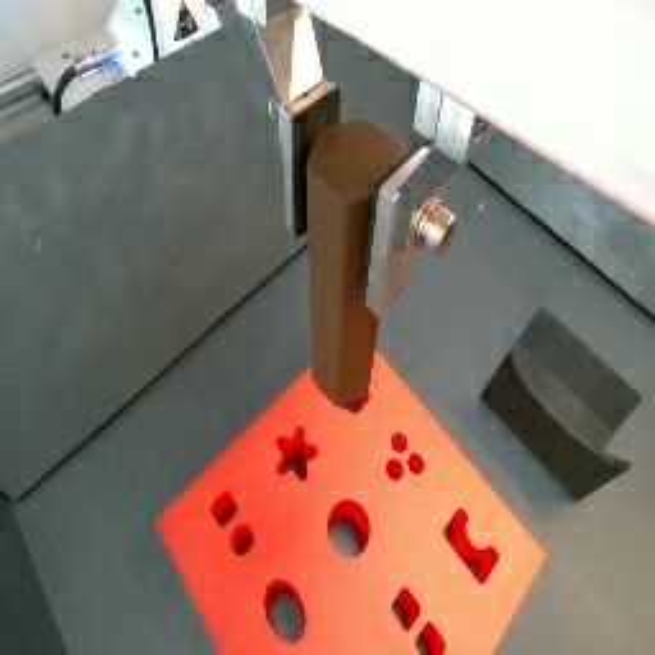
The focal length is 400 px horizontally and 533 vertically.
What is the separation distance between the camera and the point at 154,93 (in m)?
0.41

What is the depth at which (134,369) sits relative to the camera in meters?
0.41

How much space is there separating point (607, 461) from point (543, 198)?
1.005ft

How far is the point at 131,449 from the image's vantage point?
15.79 inches

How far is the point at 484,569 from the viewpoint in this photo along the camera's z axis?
0.33m

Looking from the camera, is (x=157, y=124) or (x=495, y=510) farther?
(x=157, y=124)

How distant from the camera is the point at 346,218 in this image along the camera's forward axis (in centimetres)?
12.5

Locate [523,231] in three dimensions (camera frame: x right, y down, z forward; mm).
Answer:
(282, -103, 552)

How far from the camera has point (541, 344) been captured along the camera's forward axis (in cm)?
45.2

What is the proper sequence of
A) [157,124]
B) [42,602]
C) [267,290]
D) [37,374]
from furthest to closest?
[267,290] > [157,124] > [37,374] > [42,602]

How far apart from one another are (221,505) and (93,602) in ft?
0.42

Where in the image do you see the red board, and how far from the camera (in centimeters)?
[346, 489], 34.4 centimeters

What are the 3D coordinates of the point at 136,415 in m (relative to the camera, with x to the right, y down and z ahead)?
(-0.191, 0.067, 0.416)

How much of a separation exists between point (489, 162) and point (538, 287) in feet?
0.54

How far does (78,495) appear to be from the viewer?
38.0 cm

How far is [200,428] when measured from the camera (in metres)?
0.41

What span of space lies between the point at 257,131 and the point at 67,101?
32.6cm

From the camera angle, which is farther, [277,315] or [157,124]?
[277,315]
